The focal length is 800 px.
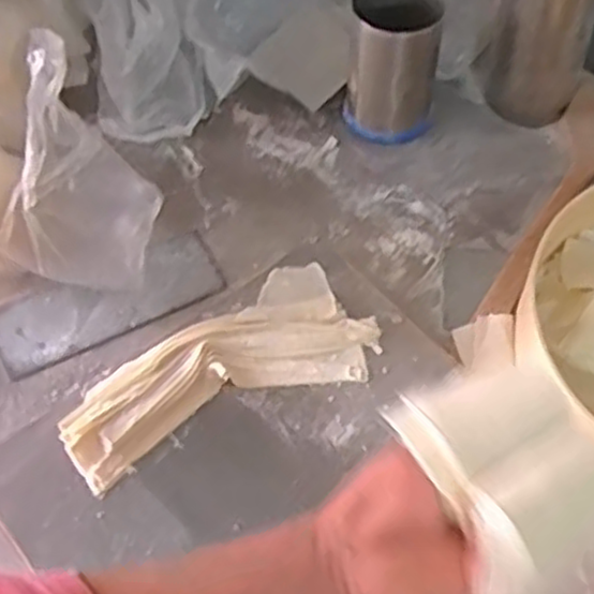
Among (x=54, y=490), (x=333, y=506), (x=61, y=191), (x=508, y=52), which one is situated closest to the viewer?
(x=333, y=506)

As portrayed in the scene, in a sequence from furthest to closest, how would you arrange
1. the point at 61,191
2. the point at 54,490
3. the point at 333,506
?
the point at 61,191 > the point at 54,490 > the point at 333,506

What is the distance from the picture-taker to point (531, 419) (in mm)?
359

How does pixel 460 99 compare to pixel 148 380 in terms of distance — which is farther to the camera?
pixel 460 99

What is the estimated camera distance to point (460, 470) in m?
0.353

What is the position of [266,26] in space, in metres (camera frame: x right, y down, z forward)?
(-0.030, -0.272, 0.840)

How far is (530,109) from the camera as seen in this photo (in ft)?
2.684

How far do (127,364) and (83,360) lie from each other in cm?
5.3

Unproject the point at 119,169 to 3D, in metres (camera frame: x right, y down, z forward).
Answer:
(-0.150, -0.106, 0.698)

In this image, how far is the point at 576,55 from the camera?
0.767 metres

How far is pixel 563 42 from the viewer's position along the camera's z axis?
0.756 meters

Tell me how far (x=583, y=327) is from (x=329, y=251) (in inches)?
8.84

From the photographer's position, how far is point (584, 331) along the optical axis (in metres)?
0.630

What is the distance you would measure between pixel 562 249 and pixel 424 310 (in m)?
0.133

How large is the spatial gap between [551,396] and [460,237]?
388mm

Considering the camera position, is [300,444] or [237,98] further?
[237,98]

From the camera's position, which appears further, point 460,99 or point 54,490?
point 460,99

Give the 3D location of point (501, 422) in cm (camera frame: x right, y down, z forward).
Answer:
(9.4, 5.8, 36.1)

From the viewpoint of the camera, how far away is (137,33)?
31.54 inches

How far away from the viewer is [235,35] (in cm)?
82.4

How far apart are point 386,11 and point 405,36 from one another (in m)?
0.028

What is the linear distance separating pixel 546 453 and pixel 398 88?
0.501 metres

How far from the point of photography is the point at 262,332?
65.2 cm
